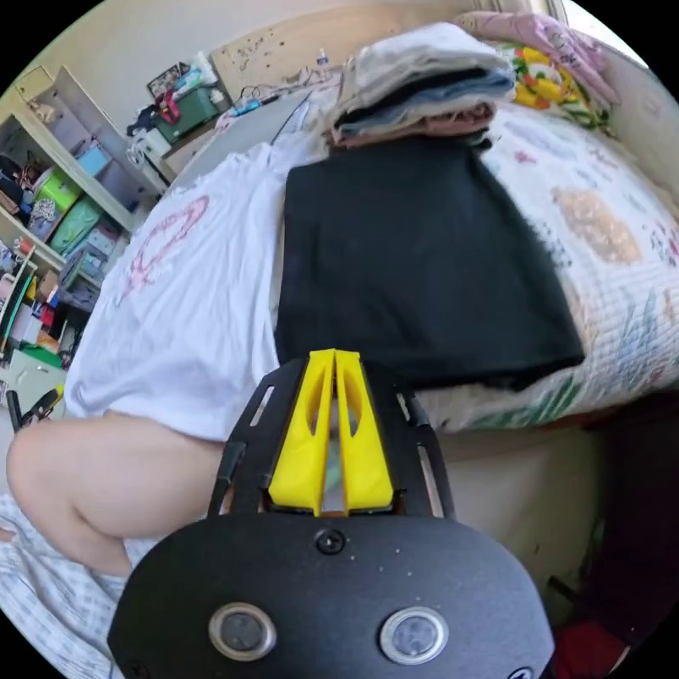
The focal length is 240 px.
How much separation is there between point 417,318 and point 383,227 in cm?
16.2

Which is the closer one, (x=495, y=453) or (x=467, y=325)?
(x=467, y=325)

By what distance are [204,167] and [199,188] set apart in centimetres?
35.7

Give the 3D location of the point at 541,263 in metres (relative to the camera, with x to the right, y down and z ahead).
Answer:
(0.297, -0.119, 0.273)

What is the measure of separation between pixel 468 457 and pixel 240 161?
1.400 meters

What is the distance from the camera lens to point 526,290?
27.1cm

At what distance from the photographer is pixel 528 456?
706mm

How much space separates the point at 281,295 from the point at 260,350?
0.089m

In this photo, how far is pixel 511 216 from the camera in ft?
1.037

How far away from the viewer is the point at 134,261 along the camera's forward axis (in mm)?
662

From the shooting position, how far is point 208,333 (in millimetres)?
381

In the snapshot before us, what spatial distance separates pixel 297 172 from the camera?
1.527ft

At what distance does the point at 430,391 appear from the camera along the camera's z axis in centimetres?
30.0

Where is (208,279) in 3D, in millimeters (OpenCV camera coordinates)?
(-264, -126, 440)

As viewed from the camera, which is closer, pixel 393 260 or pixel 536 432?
pixel 393 260

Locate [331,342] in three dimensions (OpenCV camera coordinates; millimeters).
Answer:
(-11, 4, 307)

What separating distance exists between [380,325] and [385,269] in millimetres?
83

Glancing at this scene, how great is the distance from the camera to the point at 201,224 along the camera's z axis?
56.9 centimetres

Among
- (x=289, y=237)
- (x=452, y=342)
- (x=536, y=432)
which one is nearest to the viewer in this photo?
(x=452, y=342)

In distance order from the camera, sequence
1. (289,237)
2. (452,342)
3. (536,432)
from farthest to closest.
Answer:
1. (536,432)
2. (289,237)
3. (452,342)

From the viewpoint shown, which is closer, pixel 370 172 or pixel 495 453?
pixel 370 172

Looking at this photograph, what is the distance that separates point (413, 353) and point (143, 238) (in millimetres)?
1084

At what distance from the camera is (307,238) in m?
0.375
